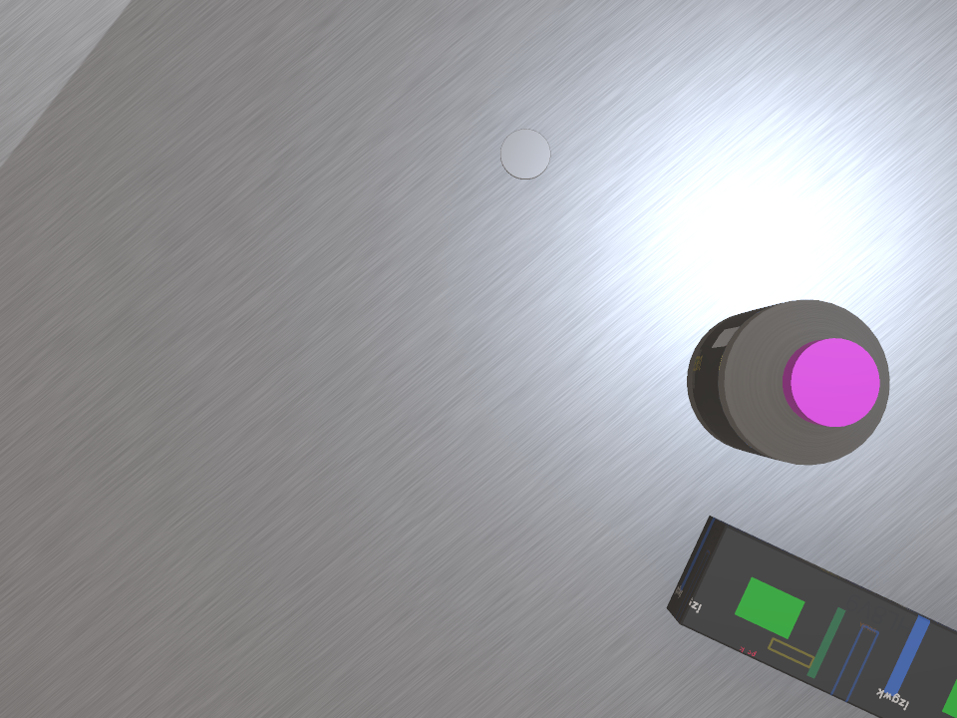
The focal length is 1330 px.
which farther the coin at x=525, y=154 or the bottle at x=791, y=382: the coin
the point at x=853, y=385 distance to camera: 45.1 cm
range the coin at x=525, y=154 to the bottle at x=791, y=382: 18.1 cm
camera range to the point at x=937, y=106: 58.0 cm
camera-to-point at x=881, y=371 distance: 48.3 cm
